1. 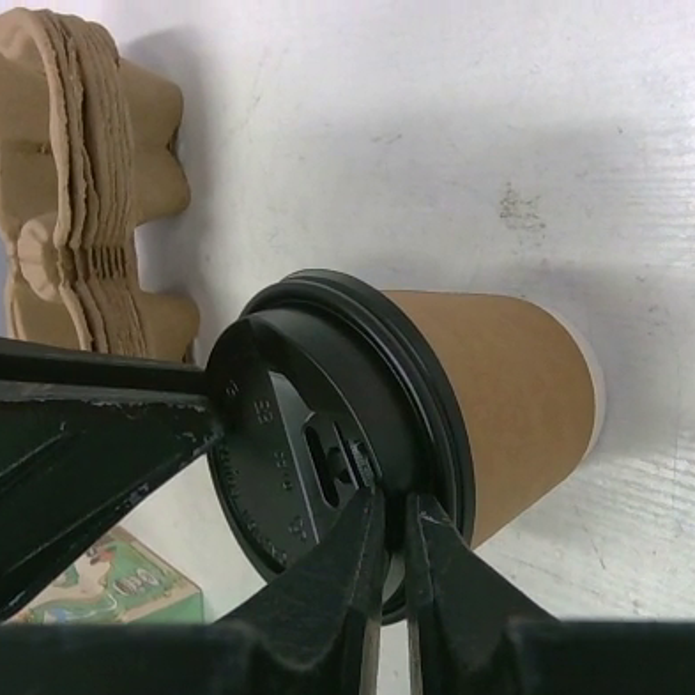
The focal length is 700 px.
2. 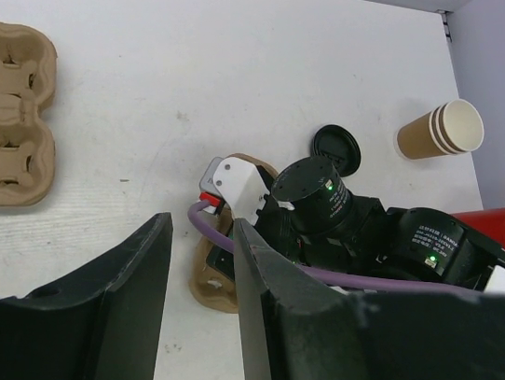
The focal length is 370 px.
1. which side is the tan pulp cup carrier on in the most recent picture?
Left
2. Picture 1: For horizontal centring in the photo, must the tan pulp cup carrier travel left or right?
Right
